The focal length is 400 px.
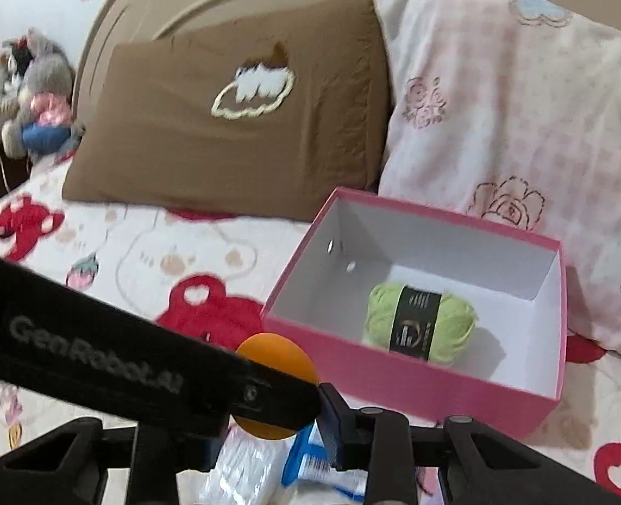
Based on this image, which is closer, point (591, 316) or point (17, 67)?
point (591, 316)

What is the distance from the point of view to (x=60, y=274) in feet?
1.909

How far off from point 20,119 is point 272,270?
3.529ft

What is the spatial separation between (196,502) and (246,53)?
0.621 metres

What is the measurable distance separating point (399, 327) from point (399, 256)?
0.151 m

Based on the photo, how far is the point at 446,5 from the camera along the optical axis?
1.342 feet

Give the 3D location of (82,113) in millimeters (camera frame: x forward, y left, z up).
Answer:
(1084, 701, 464)

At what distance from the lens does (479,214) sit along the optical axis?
1.576 feet

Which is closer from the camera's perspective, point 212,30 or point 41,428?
point 41,428

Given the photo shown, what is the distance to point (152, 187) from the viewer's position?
66.6 cm

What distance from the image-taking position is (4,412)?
380 millimetres

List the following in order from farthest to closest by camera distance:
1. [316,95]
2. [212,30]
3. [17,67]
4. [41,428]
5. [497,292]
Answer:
1. [17,67]
2. [212,30]
3. [316,95]
4. [497,292]
5. [41,428]

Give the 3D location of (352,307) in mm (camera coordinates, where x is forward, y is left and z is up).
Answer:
(497, -53, -68)

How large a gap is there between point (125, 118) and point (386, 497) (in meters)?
0.791

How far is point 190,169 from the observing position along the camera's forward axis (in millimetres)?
636

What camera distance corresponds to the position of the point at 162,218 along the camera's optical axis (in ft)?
2.166

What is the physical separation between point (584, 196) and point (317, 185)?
0.358 meters

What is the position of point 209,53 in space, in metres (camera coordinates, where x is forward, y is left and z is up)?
(0.643, 0.167, 0.359)

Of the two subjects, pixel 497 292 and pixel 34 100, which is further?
pixel 34 100

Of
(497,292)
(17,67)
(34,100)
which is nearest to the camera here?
(497,292)

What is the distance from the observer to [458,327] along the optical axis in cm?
38.2

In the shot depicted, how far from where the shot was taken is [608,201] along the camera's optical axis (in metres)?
0.382

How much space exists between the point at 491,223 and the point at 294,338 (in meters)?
0.256
